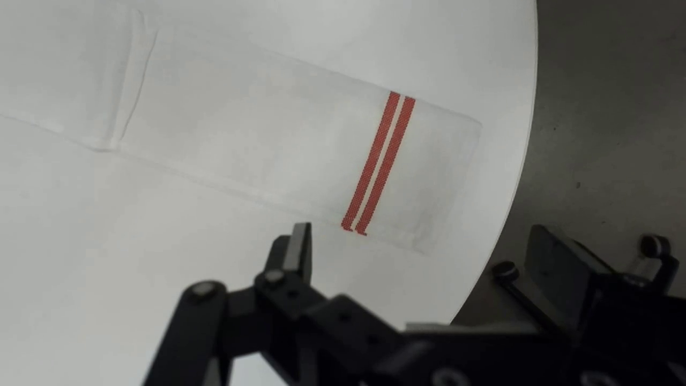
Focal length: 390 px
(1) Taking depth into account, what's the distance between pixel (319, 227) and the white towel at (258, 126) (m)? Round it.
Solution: 0.12 m
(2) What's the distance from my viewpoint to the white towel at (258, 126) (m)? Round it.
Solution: 0.38 m
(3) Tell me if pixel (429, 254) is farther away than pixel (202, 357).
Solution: Yes
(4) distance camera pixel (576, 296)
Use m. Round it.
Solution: 0.13 m
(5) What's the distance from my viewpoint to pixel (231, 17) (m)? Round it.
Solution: 0.36 m
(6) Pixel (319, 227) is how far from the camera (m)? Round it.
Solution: 0.39 m
